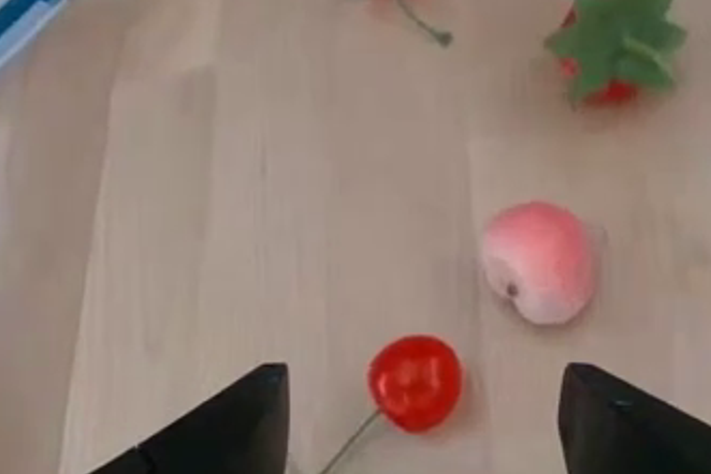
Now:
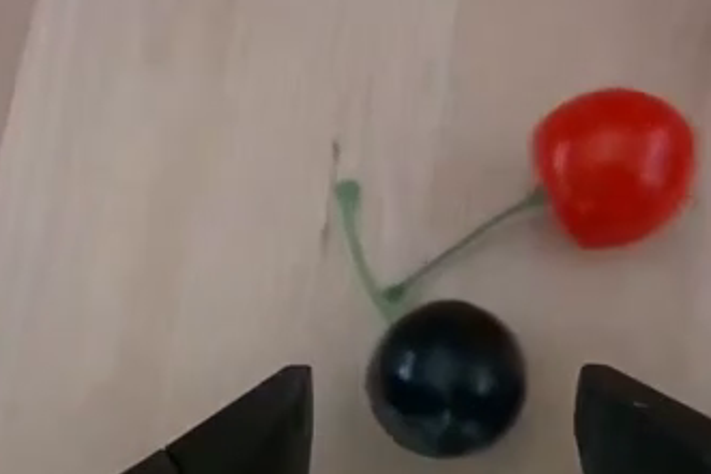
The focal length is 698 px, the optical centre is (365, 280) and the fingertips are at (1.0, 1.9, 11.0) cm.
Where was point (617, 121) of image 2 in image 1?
[410, 356]
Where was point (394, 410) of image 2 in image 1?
out of view
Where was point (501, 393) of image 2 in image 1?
out of view
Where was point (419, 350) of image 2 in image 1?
out of view
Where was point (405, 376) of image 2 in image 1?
out of view
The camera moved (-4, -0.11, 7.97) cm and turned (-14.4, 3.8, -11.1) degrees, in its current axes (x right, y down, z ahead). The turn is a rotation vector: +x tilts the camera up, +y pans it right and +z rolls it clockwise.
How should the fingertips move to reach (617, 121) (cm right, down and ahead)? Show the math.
In image 1: (410, 356)
Lens distortion: small
Without the rotation = (410, 356) rotated by (14.4, -3.8, 11.1) degrees = (365, 183)
Shift in x = 365 - 617 = -252 px
Pixels from centre = 365 - 365 = 0 px
Depth = (focal length × move right - pixels from centre × move ahead) / shift = (698 × (-4) - 0 × 7.97) / (-252) = (-2792 - 0) / (-252) = -2792 / (-252) = 11.1 cm
Right of the camera = (x - centre x) × depth / focal length = (617 - 365) × 11.1 / 698 = 4.0 cm
Down from the camera = (y - centre y) × depth / focal length = (121 - 280) × 11.1 / 698 = -2.5 cm
Offset = (right, down, depth) - fingertips = (4.0, -2.5, 11.1) - (1.0, 1.9, 11.0) = (3.0, -4.4, 0.1) cm
Would the fingertips close on that exact spot? no
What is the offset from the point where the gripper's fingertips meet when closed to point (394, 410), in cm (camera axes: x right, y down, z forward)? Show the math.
In image 1: out of view, so can't triangulate
Estimated depth ≈ 10.7 cm
Right of the camera = (x - centre x) × depth / focal length = (394 - 365) × 10.7 / 698 = 0.4 cm
Down from the camera = (y - centre y) × depth / focal length = (410 - 280) × 10.7 / 698 = 2.0 cm
Offset = (right, down, depth) - fingertips = (0.4, 2.0, 10.7) - (1.0, 1.9, 11.0) = (-0.6, 0.1, -0.3) cm
Would the fingertips close on that exact spot? yes
